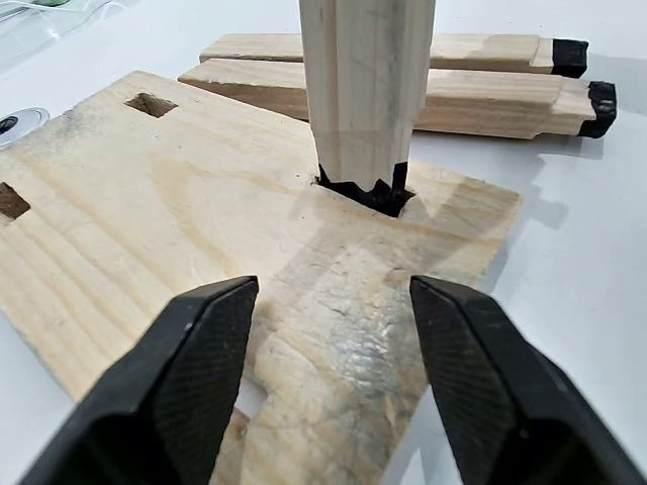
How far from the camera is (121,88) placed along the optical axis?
0.681 feet

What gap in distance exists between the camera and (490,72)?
0.592 feet

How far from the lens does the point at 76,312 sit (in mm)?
110

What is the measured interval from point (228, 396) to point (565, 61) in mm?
246

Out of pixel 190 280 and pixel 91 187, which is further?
pixel 91 187

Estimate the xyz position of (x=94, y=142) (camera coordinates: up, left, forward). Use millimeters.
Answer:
(68, 133, 173)

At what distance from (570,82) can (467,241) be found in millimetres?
142

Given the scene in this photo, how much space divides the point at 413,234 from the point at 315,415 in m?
0.073

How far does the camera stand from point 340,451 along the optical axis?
81 millimetres

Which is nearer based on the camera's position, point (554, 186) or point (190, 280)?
point (190, 280)

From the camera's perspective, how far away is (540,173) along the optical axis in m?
0.168

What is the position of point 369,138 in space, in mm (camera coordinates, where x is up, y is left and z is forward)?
(47, -15, 115)

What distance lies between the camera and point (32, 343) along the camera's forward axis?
0.104 meters

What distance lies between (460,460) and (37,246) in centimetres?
17.3

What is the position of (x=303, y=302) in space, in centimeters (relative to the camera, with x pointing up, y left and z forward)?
(-1.3, 0.9, 10.6)

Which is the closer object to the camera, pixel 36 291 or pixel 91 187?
pixel 36 291

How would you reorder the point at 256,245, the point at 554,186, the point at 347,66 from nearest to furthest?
1. the point at 347,66
2. the point at 256,245
3. the point at 554,186

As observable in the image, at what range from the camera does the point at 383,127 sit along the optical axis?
4.38 inches

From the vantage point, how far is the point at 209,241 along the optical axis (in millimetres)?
125

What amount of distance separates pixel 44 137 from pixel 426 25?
220mm

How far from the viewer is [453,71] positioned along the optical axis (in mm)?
186

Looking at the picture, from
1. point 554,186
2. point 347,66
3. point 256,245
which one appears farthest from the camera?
point 554,186

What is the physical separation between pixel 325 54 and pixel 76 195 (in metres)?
0.136
